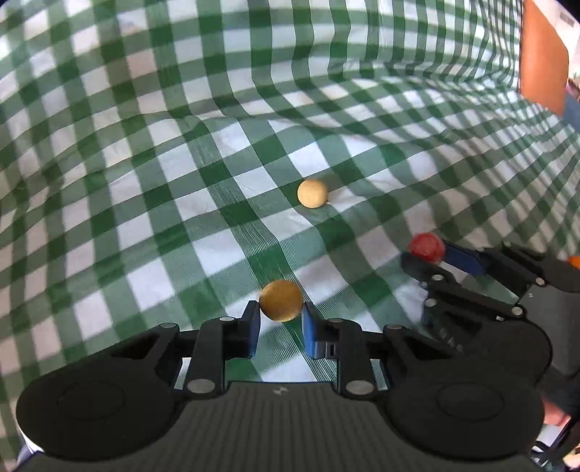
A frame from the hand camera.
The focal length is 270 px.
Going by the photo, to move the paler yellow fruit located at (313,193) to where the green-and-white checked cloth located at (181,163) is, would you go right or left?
left
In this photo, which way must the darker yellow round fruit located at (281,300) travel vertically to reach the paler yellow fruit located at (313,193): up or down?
up
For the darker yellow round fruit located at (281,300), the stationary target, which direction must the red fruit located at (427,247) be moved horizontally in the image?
left
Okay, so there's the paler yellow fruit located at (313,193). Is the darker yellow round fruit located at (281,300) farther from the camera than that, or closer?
closer
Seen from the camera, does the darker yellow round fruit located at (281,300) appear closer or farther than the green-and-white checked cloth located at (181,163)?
closer
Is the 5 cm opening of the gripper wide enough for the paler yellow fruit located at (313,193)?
yes
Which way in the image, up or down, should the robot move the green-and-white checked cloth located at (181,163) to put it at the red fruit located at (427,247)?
down
